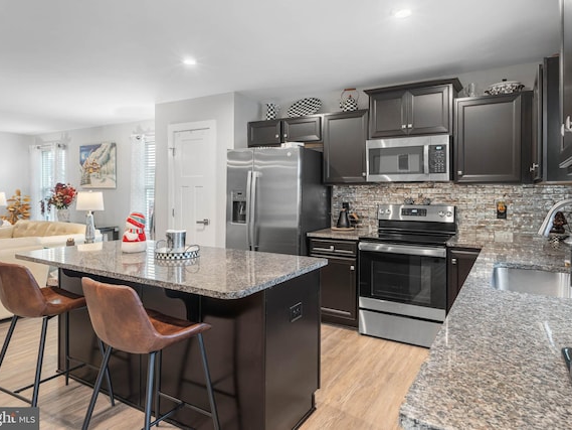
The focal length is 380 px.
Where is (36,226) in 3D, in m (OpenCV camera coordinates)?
(-3.67, 0.16, 5.70)

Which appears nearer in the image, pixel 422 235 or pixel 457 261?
pixel 457 261

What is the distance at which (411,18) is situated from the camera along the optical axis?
2595mm

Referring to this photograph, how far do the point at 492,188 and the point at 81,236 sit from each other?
4538mm

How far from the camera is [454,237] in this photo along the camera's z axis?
11.4 feet

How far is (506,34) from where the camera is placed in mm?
2814

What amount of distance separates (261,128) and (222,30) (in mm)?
1679

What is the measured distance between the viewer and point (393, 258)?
340cm

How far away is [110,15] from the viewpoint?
8.68 feet

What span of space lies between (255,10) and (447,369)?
2494mm

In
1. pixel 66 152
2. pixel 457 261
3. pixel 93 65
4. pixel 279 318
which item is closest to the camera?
pixel 279 318

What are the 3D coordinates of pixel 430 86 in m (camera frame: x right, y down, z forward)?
(1.31, -1.16, 3.44)

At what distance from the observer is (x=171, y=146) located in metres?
4.96

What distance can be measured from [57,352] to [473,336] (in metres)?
3.04

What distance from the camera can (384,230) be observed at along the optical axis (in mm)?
3952

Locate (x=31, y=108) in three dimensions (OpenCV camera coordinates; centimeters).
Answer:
(-358, -150, 545)

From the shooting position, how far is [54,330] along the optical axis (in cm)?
362

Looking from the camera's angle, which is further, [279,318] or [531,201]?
[531,201]

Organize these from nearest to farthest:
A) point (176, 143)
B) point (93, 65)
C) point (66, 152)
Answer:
point (93, 65), point (176, 143), point (66, 152)

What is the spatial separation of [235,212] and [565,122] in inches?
131

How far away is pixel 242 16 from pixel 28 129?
6.42 meters

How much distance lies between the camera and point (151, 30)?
9.41 ft
